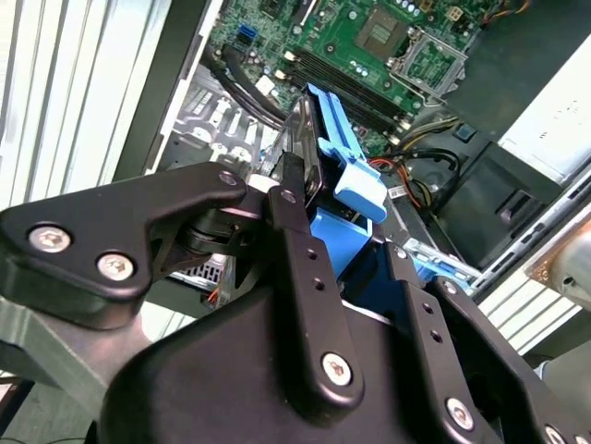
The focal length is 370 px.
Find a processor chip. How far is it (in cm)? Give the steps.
Location: (382, 32)
Edges: (365, 23), (398, 45)
Size in the image = √((398 - 365)² + (45 - 23)²) = 40 px
Actual size ≈ 4.1 cm
Depth = focal length · actual size / size in the image = 370 · 4.1 / 40 = 37.9 cm
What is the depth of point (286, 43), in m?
0.38
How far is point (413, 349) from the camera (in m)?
0.08
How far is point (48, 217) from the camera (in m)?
0.07
